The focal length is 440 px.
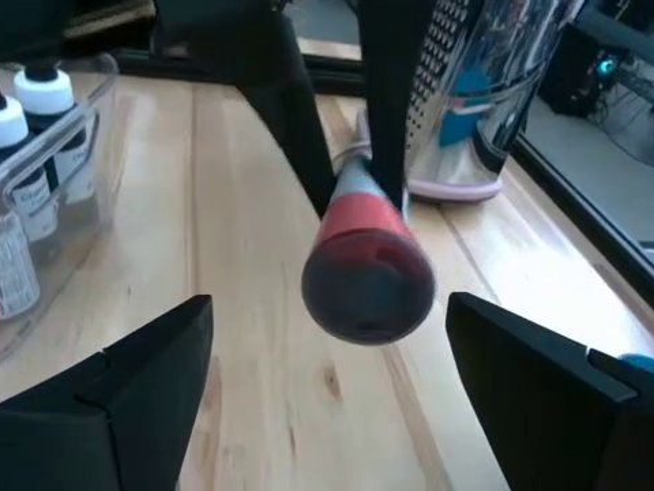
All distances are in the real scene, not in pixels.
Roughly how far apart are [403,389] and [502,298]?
0.121m

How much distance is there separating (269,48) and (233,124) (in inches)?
12.80

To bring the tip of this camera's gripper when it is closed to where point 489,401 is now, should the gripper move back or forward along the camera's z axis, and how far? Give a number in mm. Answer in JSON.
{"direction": "back", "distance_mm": 20}

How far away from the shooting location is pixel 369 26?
0.111 metres

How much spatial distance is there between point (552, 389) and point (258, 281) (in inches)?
9.08

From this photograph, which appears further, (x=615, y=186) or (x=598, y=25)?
(x=598, y=25)

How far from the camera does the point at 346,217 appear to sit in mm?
111

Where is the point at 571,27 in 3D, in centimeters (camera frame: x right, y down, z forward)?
(163.9, -146.2, 303.4)

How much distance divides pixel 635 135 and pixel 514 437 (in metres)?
3.584

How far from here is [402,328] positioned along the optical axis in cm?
11.1

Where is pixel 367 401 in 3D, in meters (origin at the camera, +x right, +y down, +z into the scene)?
(0.022, 0.085, 0.243)

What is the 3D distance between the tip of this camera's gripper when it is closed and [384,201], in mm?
35

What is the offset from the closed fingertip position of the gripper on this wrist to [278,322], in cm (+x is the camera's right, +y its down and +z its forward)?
(-3.3, 2.9, 15.8)

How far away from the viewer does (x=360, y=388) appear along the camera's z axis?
0.815 ft

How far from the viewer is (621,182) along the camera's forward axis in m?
2.560

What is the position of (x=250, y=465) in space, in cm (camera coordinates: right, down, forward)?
(-3.6, 10.3, 20.4)

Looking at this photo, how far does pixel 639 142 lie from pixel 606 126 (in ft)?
0.828

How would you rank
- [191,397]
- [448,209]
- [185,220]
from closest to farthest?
[191,397], [185,220], [448,209]

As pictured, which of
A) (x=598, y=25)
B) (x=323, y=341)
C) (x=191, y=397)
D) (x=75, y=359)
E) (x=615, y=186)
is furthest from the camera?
(x=598, y=25)

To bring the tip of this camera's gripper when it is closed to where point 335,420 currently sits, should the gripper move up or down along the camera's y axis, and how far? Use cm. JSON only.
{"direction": "down", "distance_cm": 7.3}

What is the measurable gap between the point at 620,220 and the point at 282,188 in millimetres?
2399

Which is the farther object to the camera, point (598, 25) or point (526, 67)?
point (598, 25)

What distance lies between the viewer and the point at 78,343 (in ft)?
0.744

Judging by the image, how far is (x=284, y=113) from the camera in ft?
0.419

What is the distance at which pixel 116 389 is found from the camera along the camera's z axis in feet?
0.201

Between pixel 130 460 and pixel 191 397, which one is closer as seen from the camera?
pixel 130 460

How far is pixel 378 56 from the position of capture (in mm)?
113
